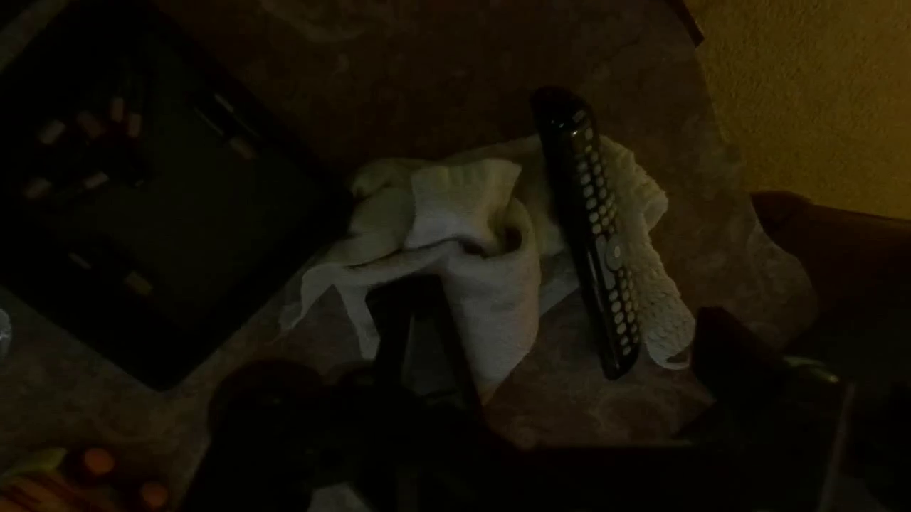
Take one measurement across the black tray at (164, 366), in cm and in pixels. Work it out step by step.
Physical span ≈ 16.8 cm
Opposite edges: (27, 304), (235, 79)
Span in the image = √((235 - 27)² + (304 - 79)²) = 306 px
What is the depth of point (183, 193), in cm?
32.7
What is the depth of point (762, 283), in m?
0.43
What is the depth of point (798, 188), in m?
1.05
